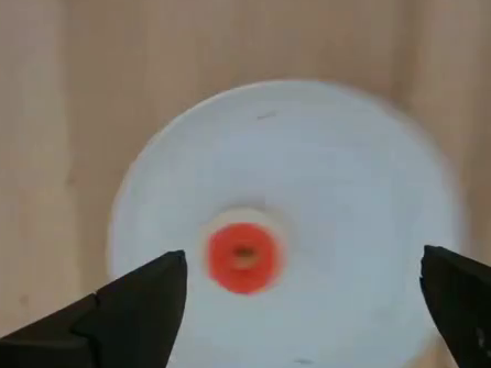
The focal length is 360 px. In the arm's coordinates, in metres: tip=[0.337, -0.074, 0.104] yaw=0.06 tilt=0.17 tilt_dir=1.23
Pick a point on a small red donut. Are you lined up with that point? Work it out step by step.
Small red donut: pixel (242, 255)
Where the gripper would land: (274, 195)
Offset right in the picture ≈ -0.019 m
Offset up in the picture ≈ -0.032 m
Picture right, in the arm's axes = (cos(yaw), sin(yaw)) = (cos(0.06), sin(0.06)) = (0.998, 0.060)
Picture up, in the arm's axes = (-sin(yaw), cos(yaw)) = (-0.060, 0.998)
Move = offset right × picture right + offset up × picture up = -0.019 × (0.998, 0.060) + (-0.032) × (-0.060, 0.998) = (-0.017, -0.033) m
Target = tip + move = (0.337, -0.074) + (-0.017, -0.033) = (0.320, -0.107) m
Distance to move = √((-0.017)² + (-0.033)²) = 0.037 m
Lined up (within 0.02 m)? 0.037 ≥ 0.02, so no
